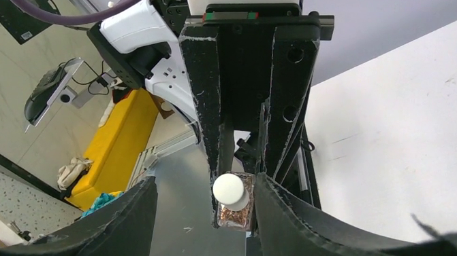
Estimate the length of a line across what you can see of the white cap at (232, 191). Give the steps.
Real size ≈ 1.4 cm
Endpoints: (221, 202), (242, 182)
Size in the image = sqrt((242 - 221)^2 + (202 - 182)^2) = 29 px
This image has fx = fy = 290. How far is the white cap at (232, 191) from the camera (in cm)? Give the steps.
Distance = focal length * real size / size in the image = 290 * 1.4 / 29 = 14.0 cm
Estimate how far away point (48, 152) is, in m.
2.408
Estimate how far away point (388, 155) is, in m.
0.479
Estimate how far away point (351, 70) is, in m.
0.669
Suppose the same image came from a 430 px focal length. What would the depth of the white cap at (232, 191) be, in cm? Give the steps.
Distance = focal length * real size / size in the image = 430 * 1.4 / 29 = 20.8 cm
